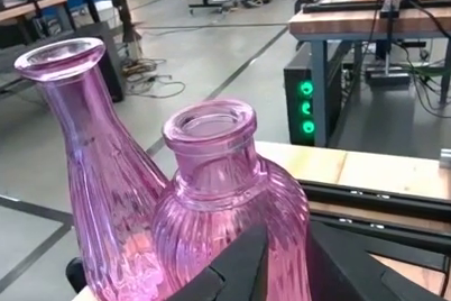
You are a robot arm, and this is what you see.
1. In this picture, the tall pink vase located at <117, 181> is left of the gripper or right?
Left
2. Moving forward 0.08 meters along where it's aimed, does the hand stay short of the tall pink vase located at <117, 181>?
No
